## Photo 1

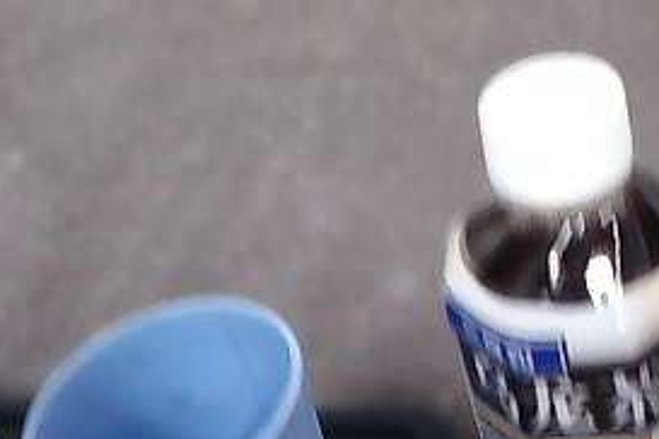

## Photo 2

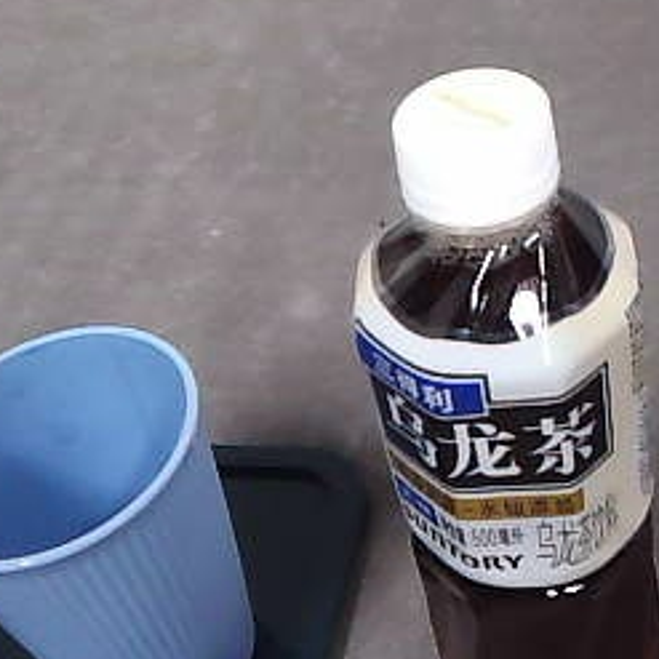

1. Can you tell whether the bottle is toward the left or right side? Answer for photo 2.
right
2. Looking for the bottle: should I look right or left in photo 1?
right
